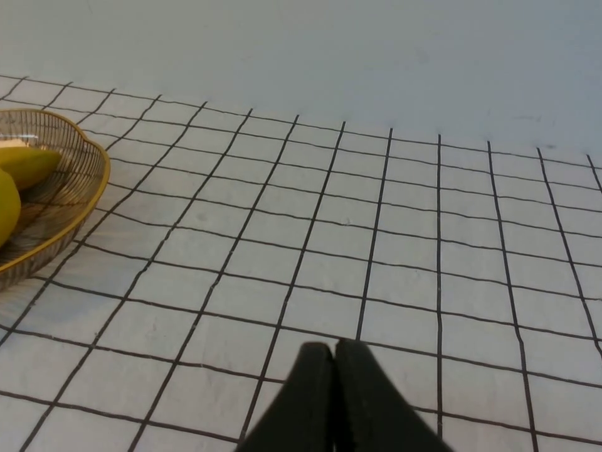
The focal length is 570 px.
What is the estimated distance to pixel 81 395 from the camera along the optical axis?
0.288 m

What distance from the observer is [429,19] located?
495 millimetres

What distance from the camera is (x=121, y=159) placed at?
0.479 m

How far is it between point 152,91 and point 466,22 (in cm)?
31.0

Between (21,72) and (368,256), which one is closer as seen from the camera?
(368,256)

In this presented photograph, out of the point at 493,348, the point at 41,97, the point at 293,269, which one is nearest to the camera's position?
the point at 493,348

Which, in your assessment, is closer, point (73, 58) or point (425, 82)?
point (425, 82)

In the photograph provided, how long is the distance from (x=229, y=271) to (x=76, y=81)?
1.116 feet

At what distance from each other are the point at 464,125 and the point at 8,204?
0.395 m

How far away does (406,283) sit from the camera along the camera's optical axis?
0.366 metres

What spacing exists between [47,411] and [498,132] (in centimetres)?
44.6

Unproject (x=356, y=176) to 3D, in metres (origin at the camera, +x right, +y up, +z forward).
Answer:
(0.046, 0.042, 0.474)

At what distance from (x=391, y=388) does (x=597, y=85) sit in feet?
1.645

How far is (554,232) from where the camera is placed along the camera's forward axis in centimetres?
41.9

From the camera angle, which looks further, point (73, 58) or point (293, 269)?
point (73, 58)

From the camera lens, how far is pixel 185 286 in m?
0.355

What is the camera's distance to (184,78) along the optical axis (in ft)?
1.870

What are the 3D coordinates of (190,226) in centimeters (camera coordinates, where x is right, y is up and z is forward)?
(-7.9, -0.1, 40.7)

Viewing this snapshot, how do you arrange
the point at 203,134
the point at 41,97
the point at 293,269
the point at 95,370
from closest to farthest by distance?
the point at 95,370 < the point at 293,269 < the point at 203,134 < the point at 41,97

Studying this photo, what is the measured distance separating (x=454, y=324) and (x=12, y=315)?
0.842ft

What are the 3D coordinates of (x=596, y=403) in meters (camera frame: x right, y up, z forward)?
(0.155, -0.093, 0.293)

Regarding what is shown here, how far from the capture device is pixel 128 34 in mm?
553

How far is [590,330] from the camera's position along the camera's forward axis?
1.106 feet
